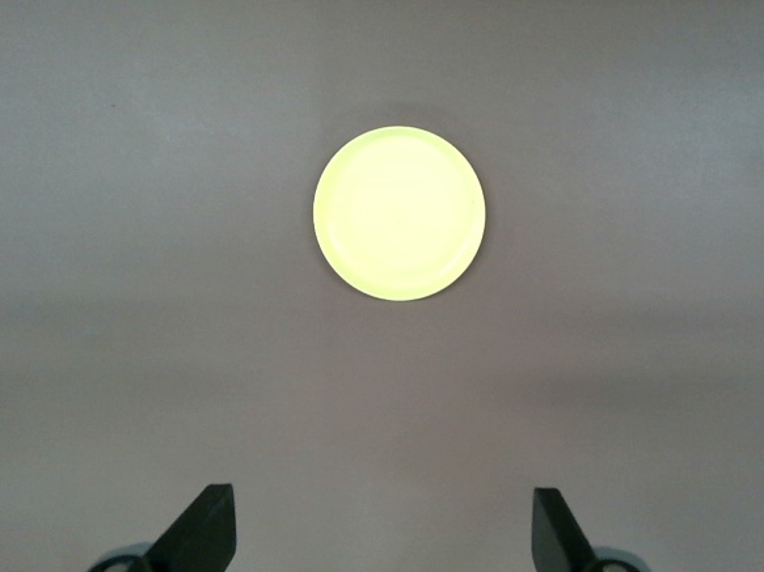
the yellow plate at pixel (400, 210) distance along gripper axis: 41.3 centimeters.
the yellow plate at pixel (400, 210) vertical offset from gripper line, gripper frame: Up by 13.0 centimeters.
